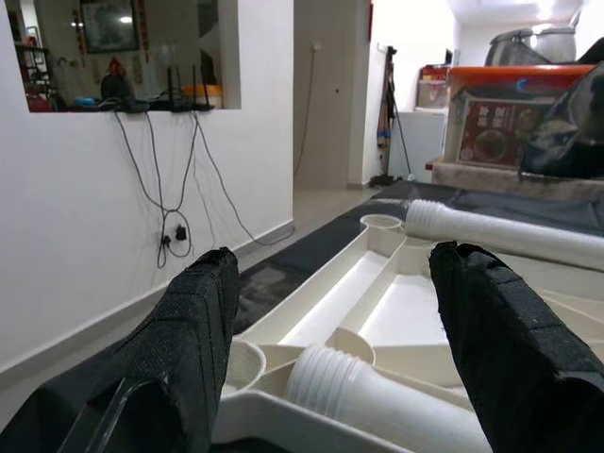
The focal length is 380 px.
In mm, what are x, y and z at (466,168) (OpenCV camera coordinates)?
(469, -161, 1088)

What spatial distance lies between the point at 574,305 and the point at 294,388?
0.255 metres

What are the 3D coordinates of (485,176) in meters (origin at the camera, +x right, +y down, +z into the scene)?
(0.512, -0.134, 1.065)

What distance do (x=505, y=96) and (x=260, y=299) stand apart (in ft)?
3.243

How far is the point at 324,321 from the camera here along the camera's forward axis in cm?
29.8

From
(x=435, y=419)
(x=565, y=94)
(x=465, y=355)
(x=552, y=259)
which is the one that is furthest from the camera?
(x=565, y=94)

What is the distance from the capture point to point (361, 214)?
61.5cm

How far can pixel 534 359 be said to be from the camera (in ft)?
0.205

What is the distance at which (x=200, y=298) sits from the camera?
7.7cm

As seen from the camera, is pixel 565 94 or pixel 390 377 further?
pixel 565 94

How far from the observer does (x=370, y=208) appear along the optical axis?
0.655 meters

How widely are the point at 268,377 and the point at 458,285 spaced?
0.151m

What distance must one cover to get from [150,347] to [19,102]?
1.221 meters

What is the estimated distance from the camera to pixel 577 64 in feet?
3.307

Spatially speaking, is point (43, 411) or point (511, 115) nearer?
point (43, 411)

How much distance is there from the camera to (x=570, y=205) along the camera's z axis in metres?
0.725

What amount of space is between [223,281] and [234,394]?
0.133m

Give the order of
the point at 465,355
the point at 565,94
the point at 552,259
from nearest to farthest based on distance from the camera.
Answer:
the point at 465,355
the point at 552,259
the point at 565,94

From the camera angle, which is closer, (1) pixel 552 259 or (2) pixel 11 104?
(1) pixel 552 259

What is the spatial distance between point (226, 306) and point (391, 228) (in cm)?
38.2

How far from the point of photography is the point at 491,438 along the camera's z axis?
7.6 centimetres

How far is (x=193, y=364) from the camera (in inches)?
2.68

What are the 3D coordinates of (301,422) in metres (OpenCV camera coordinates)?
(-0.001, 0.101, 0.195)
